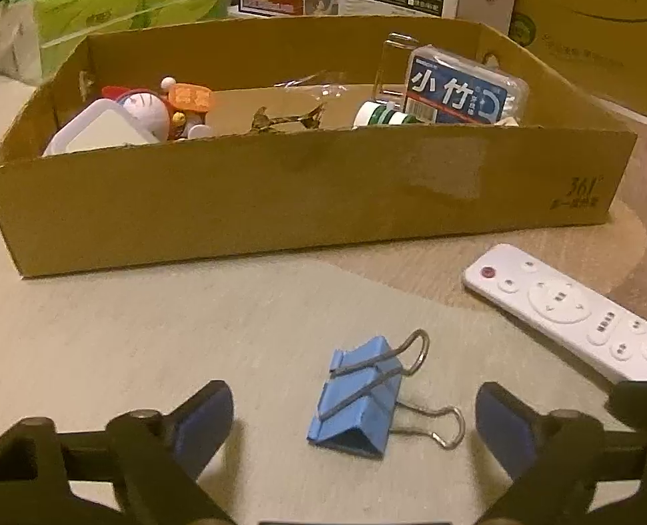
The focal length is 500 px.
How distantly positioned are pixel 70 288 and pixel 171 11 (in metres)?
0.411

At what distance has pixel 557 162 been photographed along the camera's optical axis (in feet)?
0.771

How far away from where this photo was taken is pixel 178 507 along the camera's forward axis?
0.067 metres

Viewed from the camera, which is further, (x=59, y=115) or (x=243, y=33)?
(x=243, y=33)

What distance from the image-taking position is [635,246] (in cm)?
26.1

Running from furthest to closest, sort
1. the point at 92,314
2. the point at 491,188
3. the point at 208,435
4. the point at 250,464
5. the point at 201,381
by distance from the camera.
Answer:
the point at 491,188
the point at 92,314
the point at 201,381
the point at 250,464
the point at 208,435

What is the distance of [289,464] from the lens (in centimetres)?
16.1

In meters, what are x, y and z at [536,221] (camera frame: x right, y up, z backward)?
(0.119, 0.024, -0.262)

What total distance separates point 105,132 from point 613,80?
0.483 meters

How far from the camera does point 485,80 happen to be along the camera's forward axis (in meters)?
0.294

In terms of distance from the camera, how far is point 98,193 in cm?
19.9

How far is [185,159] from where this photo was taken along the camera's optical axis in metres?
0.197

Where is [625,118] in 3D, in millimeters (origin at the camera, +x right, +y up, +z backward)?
(302, 147, -420)

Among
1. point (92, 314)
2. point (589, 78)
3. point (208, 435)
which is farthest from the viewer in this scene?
point (589, 78)

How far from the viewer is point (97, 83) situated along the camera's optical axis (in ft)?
1.171

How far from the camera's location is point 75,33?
0.411 metres

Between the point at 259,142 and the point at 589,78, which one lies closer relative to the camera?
the point at 259,142

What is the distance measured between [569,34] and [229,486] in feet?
1.703

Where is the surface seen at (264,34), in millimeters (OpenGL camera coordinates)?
(-49, 181, -365)

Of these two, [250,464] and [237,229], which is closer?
[250,464]

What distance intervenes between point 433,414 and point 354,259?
0.091 meters

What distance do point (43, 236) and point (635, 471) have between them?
238 mm

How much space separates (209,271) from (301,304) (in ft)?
0.157
